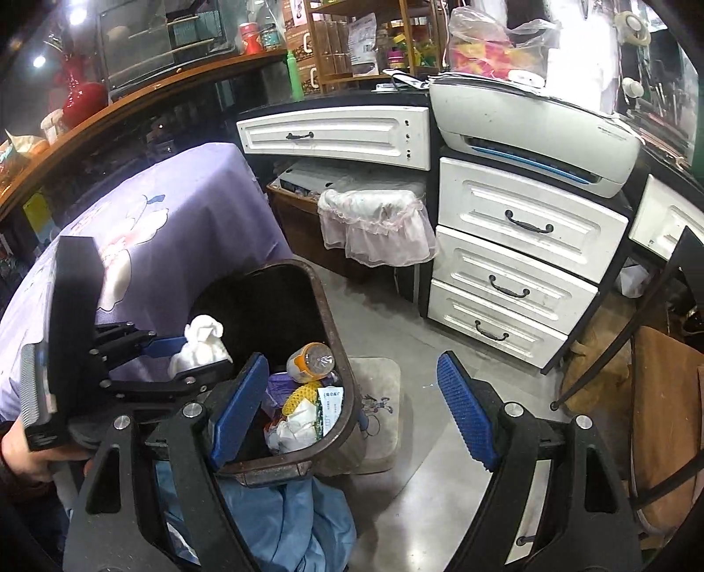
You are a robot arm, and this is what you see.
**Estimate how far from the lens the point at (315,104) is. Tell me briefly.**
Estimated at 62.3 centimeters.

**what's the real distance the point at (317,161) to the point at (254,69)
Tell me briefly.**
About 71.8 centimeters apart.

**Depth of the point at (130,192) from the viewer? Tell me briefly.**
Estimated at 41.3 centimeters.

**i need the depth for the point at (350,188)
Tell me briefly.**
The camera is 79.9 centimeters from the point at (350,188).

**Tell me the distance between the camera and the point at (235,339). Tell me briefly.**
The depth is 45.7 centimeters.

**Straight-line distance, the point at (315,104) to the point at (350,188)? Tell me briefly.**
28.4 centimeters

